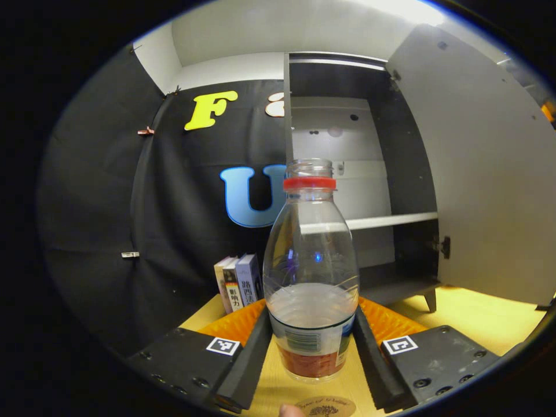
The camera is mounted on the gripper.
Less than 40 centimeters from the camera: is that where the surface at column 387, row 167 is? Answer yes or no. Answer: No.
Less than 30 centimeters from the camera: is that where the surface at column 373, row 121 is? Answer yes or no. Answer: No.
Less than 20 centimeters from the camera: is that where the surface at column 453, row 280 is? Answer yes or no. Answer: No.
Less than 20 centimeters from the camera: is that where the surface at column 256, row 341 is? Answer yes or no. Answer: Yes.
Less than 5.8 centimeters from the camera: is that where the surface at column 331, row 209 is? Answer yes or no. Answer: No.
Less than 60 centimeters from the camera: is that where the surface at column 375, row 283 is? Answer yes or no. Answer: Yes.
